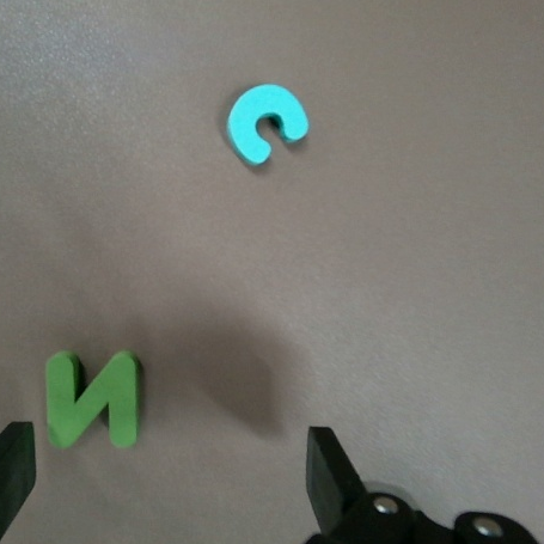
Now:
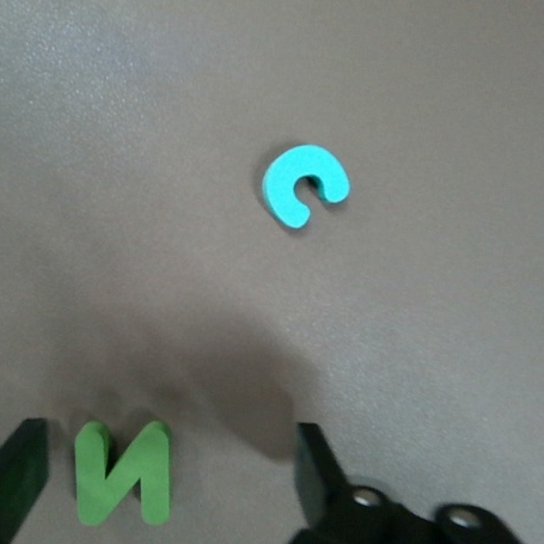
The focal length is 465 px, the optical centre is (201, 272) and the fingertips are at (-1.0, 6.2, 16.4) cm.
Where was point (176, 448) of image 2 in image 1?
[144, 376]
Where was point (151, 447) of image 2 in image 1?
[119, 373]
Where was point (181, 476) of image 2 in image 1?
[149, 407]
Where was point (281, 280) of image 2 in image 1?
[245, 216]
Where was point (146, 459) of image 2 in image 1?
[114, 384]
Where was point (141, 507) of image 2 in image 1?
[109, 432]
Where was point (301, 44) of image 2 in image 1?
out of view
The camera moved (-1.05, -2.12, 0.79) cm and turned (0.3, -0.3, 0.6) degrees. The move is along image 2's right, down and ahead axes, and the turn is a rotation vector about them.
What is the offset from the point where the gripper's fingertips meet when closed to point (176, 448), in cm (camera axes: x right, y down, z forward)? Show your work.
In image 1: (144, 376)
Lens distortion: small
Without the rotation = (144, 376) rotated by (-0.3, 0.3, -0.6) degrees = (148, 379)
Disparity in y = 379 - 448 = -69 px
Pixels from centre = 379 - 272 = 107 px
Depth = (focal length × move down - pixels from centre × move ahead) / disparity = (465 × (-2.12) - 107 × 0.79) / (-69) = (-985.8 - 84.53) / (-69) = -1070.33 / (-69) = 15.5 cm
Right of the camera = (x - centre x) × depth / focal length = (176 - 201) × 15.5 / 465 = -0.8 cm
Down from the camera = (y - centre y) × depth / focal length = (448 - 272) × 15.5 / 465 = 5.9 cm
Offset = (right, down, depth) - fingertips = (-0.8, 5.9, 15.5) - (-1.0, 6.2, 16.4) = (0.2, -0.3, -0.9) cm
Would closing now pinch that exact spot? yes
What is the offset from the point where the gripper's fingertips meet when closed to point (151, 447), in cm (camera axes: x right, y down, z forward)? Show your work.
In image 1: (119, 373)
Lens distortion: small
Without the rotation = (119, 373) rotated by (-0.3, 0.3, -0.6) degrees = (122, 376)
Disparity in y = 376 - 447 = -71 px
Pixels from centre = 376 - 272 = 104 px
Depth = (focal length × move down - pixels from centre × move ahead) / disparity = (465 × (-2.12) - 104 × 0.79) / (-71) = (-985.8 - 82.16) / (-71) = -1067.96 / (-71) = 15.0 cm
Right of the camera = (x - centre x) × depth / focal length = (151 - 201) × 15.0 / 465 = -1.6 cm
Down from the camera = (y - centre y) × depth / focal length = (447 - 272) × 15.0 / 465 = 5.6 cm
Offset = (right, down, depth) - fingertips = (-1.6, 5.6, 15.0) - (-1.0, 6.2, 16.4) = (-0.6, -0.6, -1.4) cm
Would closing now pinch that exact spot? yes
